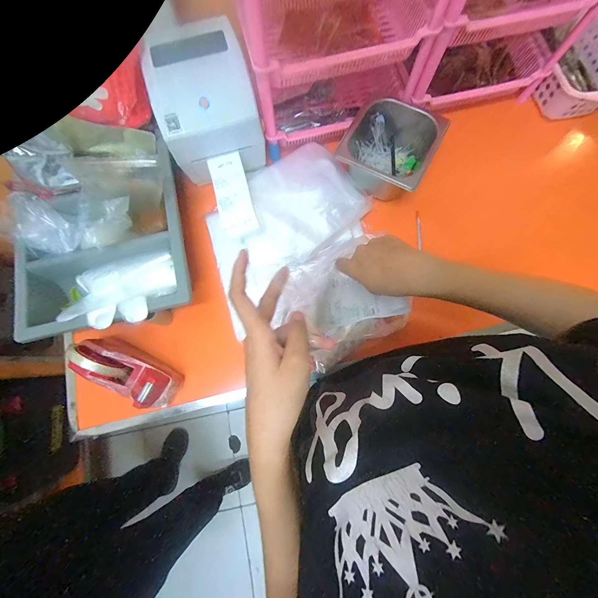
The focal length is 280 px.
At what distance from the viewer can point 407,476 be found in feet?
0.597

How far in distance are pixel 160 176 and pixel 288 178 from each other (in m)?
0.223

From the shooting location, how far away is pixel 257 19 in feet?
1.204

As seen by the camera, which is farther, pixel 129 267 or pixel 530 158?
pixel 530 158

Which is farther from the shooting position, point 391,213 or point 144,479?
point 144,479

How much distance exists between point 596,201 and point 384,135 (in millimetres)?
632

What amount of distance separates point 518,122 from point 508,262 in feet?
1.477

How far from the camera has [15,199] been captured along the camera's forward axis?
0.449 meters

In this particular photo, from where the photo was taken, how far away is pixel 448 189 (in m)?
0.842

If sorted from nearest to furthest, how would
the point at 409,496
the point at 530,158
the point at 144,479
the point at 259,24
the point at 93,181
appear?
the point at 409,496 < the point at 259,24 < the point at 93,181 < the point at 530,158 < the point at 144,479

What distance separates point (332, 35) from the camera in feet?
1.611

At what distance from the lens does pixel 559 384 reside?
0.190m

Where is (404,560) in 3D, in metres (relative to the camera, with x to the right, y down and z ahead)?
(0.057, 0.142, 0.152)

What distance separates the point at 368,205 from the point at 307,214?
0.131 meters

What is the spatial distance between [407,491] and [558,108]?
2.706ft

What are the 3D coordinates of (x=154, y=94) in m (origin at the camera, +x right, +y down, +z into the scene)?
(-0.239, -0.339, 0.463)

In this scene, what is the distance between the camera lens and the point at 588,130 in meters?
0.613

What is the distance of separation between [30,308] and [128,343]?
159 millimetres

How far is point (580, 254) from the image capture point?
2.733ft

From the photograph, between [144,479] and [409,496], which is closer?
[409,496]

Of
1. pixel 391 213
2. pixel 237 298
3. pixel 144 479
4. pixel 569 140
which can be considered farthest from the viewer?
pixel 144 479

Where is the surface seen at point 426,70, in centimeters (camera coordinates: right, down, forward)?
(22.4, -40.0, 48.7)

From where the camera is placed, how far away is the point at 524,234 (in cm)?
86.1
